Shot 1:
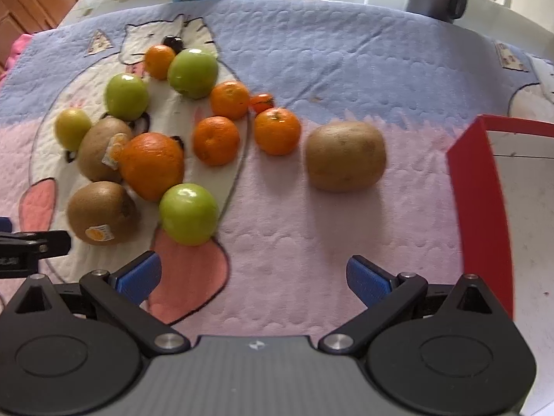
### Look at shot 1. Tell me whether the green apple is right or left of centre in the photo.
left

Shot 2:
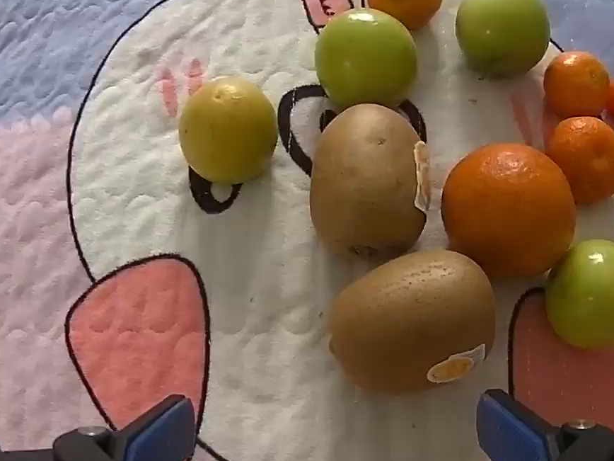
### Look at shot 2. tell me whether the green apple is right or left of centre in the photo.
right

